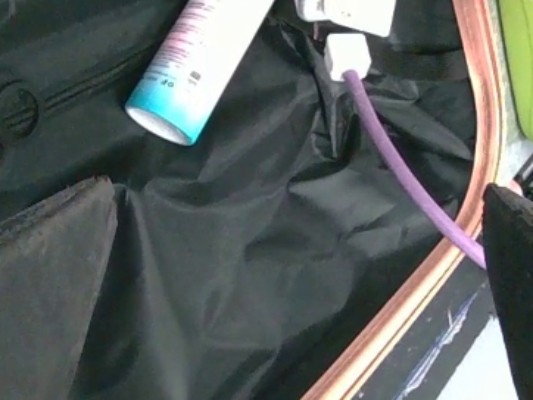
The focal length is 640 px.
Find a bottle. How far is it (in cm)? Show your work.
Position in the image: (173, 102)
Edge pixels: (184, 10), (248, 47)
Size in pixels = √((248 − 184)² + (47 − 10)²) = 74 px
True size ≈ 4.3 cm
Distance from the camera = focal length × true size / size in pixels = 640 × 4.3 / 74 = 37.2 cm
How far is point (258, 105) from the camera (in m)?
0.427
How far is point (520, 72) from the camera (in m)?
0.742
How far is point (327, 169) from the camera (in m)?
0.474
